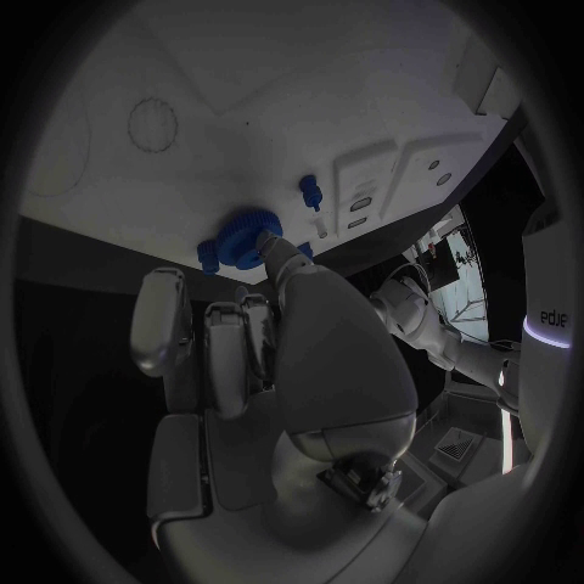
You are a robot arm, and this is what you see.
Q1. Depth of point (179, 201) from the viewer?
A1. 8.6 cm.

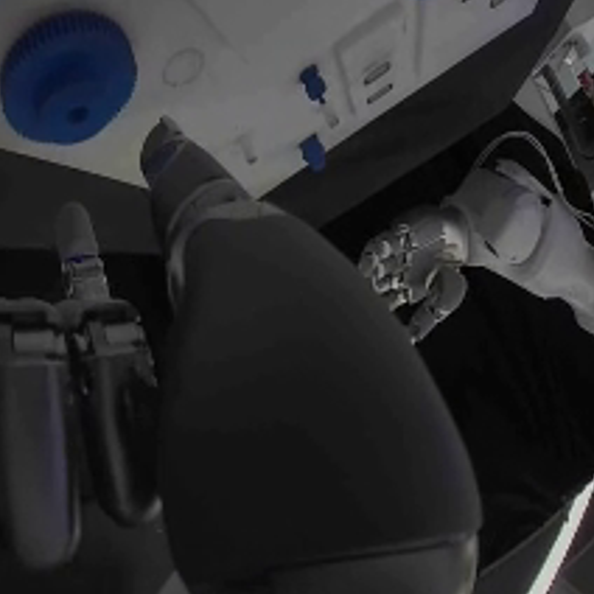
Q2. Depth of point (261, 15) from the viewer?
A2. 15.5 cm.

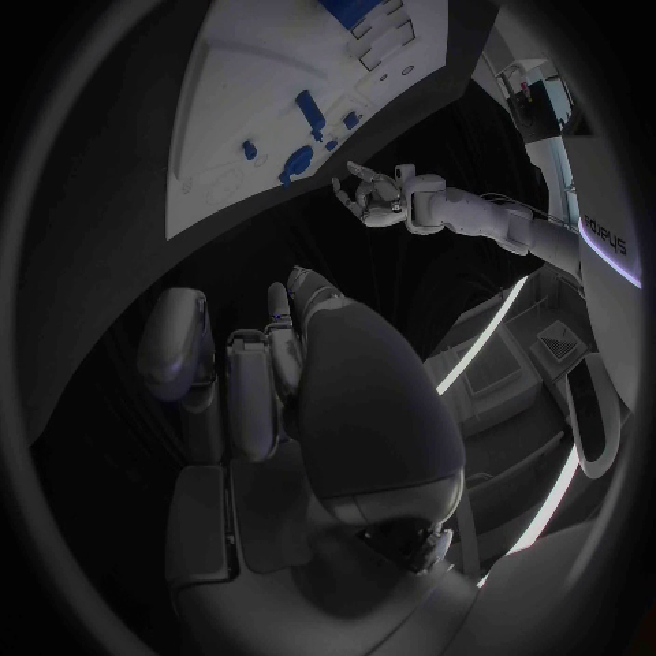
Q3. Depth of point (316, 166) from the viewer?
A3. 38.2 cm.

